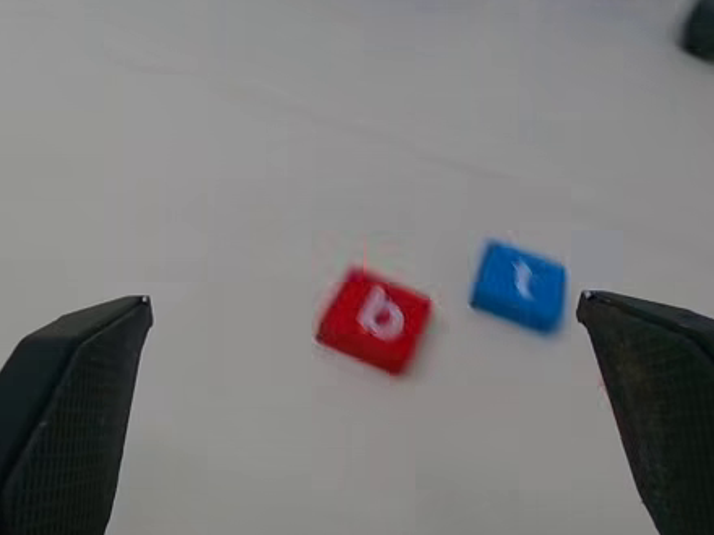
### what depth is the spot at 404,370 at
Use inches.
9.0

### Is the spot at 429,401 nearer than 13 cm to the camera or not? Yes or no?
No.

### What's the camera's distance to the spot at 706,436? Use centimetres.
7.7

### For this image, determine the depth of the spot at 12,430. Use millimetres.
61

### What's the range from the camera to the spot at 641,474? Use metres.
0.092

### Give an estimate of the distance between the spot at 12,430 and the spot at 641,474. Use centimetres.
8.0

